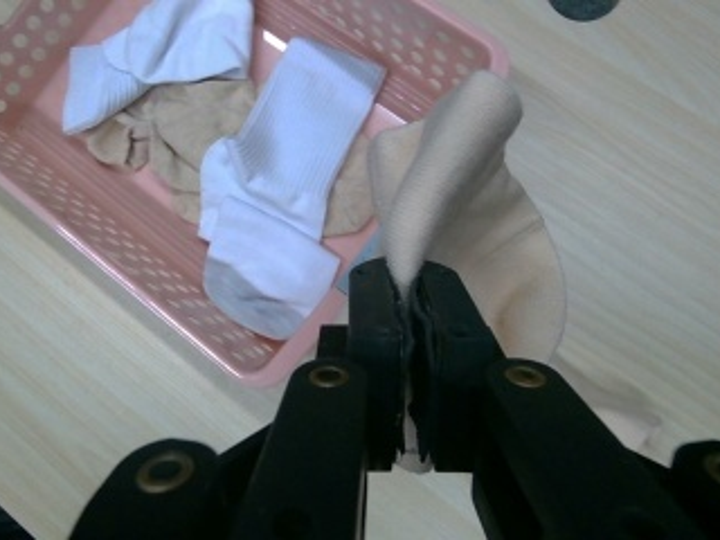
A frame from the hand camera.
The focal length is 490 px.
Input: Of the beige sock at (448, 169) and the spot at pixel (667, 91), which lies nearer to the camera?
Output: beige sock at (448, 169)
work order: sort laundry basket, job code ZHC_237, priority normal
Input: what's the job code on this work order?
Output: ZHC_237
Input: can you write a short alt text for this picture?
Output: a black gripper holds up a beige piece of fabric beside a pink basket of socks on a pale wood-look surface.
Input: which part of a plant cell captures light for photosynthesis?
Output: the chloroplast
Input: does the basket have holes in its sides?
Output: yes, its sides are dotted with rows of small holes.
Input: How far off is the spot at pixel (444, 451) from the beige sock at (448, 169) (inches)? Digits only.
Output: 2.3
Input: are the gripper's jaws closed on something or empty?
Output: they're closed, pinching a piece of beige fabric.
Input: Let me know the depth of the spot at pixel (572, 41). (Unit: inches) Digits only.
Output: 12.7
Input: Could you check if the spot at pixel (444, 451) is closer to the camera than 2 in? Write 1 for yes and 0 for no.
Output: 0
